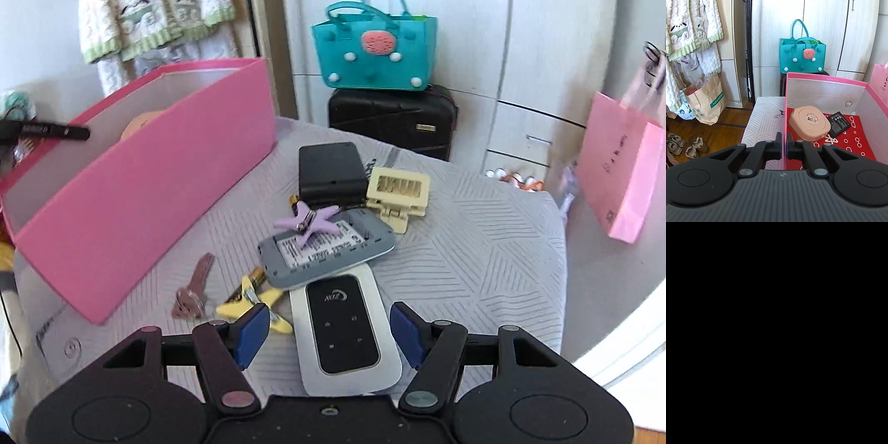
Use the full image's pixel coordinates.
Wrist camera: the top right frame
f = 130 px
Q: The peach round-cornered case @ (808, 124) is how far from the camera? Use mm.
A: 225
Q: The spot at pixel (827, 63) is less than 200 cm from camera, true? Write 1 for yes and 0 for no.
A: 1
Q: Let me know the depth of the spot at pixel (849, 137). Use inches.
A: 9.8
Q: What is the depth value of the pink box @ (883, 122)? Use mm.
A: 194
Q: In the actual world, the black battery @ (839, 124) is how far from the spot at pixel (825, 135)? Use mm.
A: 67
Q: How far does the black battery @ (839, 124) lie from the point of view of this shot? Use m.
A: 0.266
